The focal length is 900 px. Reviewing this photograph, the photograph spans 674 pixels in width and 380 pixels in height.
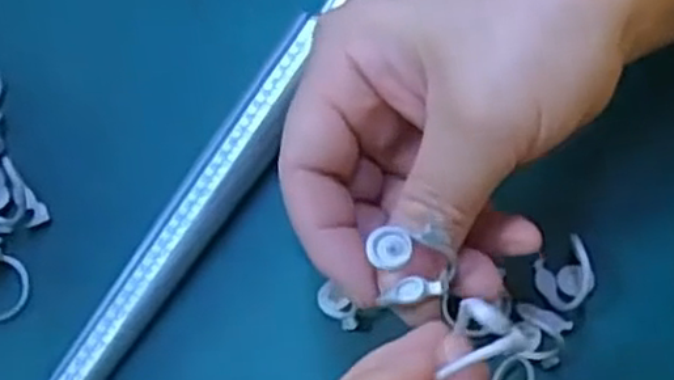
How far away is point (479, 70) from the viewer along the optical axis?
22.0 cm

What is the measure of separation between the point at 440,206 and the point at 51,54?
18.0 cm

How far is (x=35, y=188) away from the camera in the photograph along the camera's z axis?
1.051ft

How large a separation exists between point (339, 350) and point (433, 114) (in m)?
0.10

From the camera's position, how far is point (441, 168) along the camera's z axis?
0.23m

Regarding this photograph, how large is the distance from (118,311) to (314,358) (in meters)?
0.07

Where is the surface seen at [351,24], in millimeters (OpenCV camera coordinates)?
(4, -43, 238)

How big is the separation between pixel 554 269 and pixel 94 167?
16.4 cm

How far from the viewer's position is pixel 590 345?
0.957 ft

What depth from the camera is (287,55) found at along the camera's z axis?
0.31 meters

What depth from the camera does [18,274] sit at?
31.1cm

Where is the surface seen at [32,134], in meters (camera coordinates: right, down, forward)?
(-0.108, -0.020, 0.329)

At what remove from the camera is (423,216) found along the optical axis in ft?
0.77

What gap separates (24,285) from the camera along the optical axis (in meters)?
0.31

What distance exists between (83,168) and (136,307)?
0.196ft

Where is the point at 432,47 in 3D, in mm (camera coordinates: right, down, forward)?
(24, -36, 226)

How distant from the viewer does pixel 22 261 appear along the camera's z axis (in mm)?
312
